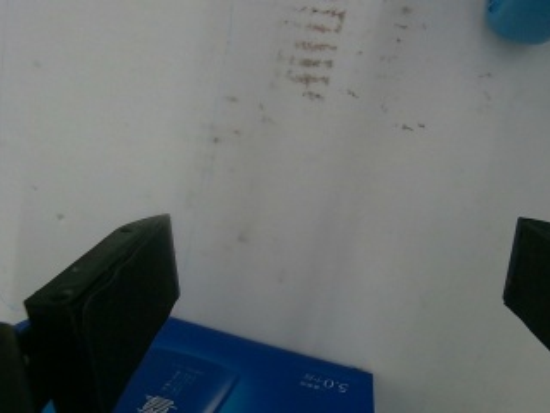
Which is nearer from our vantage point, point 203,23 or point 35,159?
point 203,23

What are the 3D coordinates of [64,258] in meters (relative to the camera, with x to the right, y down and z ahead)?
(-0.175, 0.044, 0.325)

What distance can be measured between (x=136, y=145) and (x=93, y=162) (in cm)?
4.0

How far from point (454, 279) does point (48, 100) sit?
0.338m

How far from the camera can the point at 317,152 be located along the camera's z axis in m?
0.265

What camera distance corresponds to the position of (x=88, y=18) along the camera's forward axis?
0.290 m

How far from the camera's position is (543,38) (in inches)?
7.69

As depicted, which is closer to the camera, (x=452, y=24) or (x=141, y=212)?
(x=452, y=24)

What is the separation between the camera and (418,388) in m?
0.274

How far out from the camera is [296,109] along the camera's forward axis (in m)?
0.264

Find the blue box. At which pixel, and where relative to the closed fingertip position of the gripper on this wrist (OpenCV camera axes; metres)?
(239,381), offset (-0.041, 0.108, 0.136)

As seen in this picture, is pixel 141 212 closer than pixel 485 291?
No

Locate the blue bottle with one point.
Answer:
(542, 16)

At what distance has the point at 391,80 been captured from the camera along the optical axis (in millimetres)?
248

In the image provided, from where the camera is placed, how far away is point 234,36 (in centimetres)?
26.7

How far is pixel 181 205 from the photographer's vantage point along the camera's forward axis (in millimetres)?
294

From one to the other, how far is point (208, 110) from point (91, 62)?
0.328 ft

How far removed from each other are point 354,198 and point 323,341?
11.3cm

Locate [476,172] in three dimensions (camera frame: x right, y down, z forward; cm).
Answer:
(13.8, -2.3, 24.4)
